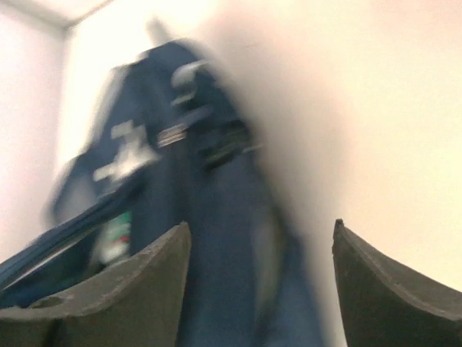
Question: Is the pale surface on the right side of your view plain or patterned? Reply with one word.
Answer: Plain

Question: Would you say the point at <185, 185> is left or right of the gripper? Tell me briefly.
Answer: Confirmed: left.

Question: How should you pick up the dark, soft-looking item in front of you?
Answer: Pinch a raised fold between your fingers and lift slowly so it doesn't slip or snag.

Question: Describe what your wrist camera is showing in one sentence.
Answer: A blurry view shows a crumpled dark navy, fabric-like item lying on a pale surface, with two dark gripper fingers at the bottom of the frame.

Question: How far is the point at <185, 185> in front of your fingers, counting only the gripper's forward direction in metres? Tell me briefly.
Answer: 0.089 m ahead.

